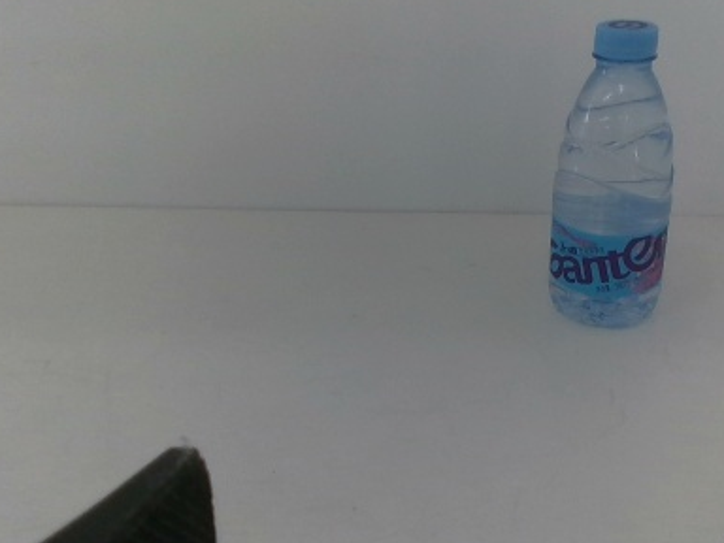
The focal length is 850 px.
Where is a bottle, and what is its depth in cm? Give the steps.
Position in the image: (613, 174)
Edges: (603, 325), (624, 22)
Apparent size = √((624 - 603)² + (325 - 22)²) = 304 px
Physical size ≈ 16.2 cm
Depth = focal length · physical size / apparent size = 850 · 16.2 / 304 = 45.3 cm
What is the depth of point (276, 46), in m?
0.595
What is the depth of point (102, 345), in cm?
48.3
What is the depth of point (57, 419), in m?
0.423
